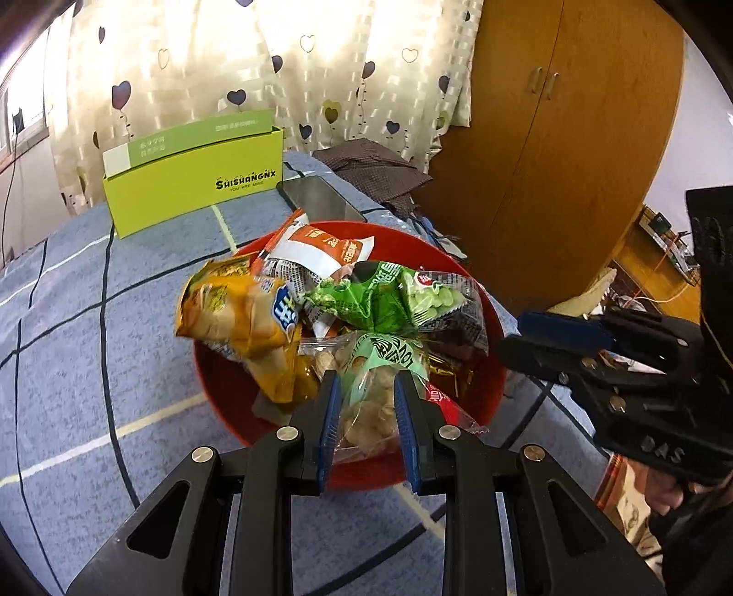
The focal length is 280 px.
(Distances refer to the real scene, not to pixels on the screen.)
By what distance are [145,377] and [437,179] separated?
1086mm

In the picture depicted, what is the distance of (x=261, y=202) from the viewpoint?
1.187 feet

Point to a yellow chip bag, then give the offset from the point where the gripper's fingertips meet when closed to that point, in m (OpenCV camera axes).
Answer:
[232, 316], offset (-0.066, -0.030, 0.000)

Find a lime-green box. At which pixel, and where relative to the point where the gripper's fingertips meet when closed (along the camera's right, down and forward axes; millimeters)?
(193, 179), offset (-233, -209, 172)

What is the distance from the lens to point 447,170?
3.053 feet

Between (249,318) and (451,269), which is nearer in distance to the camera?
(249,318)

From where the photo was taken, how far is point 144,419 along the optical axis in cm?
15.1

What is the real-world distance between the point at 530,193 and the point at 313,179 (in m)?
0.695

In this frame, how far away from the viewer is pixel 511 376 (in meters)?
0.230

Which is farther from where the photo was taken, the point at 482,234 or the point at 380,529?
the point at 482,234

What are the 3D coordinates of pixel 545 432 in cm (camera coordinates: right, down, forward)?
(15.8, 10.8, 19.0)

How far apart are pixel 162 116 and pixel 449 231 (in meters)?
1.035

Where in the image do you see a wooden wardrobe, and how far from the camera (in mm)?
(572,137), 519 mm

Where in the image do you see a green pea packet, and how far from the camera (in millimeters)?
[411, 298], 154 millimeters

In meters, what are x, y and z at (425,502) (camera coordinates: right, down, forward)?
(0.040, 0.129, 0.151)

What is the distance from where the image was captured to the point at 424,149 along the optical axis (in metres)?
0.852

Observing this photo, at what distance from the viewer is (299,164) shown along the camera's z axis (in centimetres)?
46.8

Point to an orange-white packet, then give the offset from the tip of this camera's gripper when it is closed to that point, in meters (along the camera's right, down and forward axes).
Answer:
(321, 247), offset (-0.029, -0.075, 0.055)

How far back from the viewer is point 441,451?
7.5 centimetres

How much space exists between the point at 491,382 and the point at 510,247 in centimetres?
85.1

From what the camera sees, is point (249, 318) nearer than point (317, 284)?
Yes

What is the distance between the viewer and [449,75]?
0.644 meters

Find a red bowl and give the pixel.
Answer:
(451,266)
